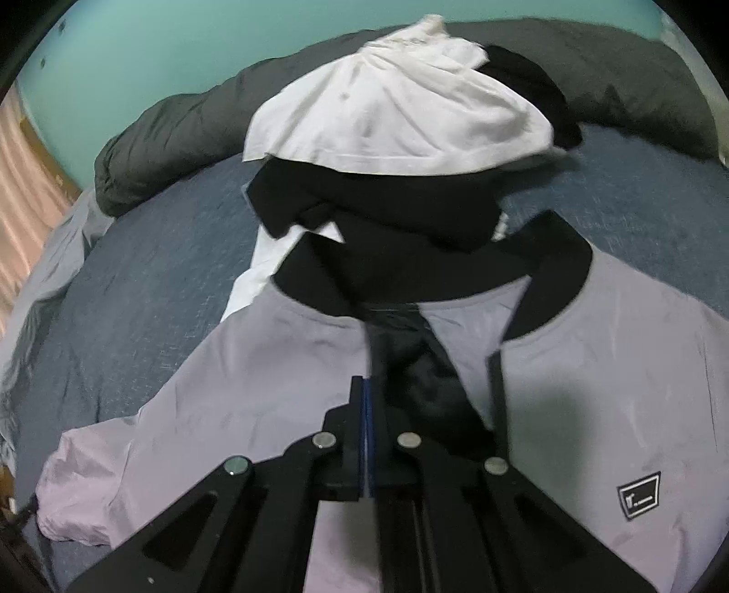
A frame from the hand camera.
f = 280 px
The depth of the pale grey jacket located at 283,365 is sixteen centimetres.
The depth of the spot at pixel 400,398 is fifteen centimetres.
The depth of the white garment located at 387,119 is twenty centimetres.
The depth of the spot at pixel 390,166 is twenty-one centimetres.
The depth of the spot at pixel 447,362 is fifteen centimetres.
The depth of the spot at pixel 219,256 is thirty-two centimetres.
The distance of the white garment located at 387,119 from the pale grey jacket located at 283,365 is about twenty-one centimetres.
